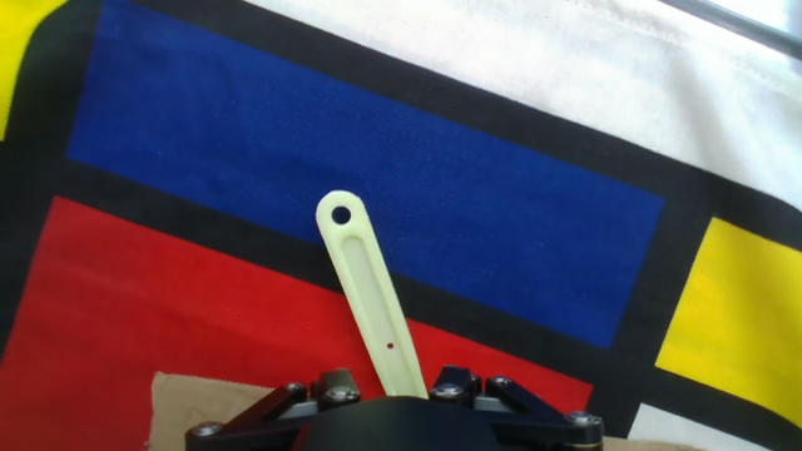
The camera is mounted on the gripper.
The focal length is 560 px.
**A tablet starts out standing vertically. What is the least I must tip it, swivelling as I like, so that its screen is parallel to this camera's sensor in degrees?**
86°

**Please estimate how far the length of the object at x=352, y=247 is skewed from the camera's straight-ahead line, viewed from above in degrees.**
18°

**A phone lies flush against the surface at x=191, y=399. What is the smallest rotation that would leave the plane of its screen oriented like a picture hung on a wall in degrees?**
87°

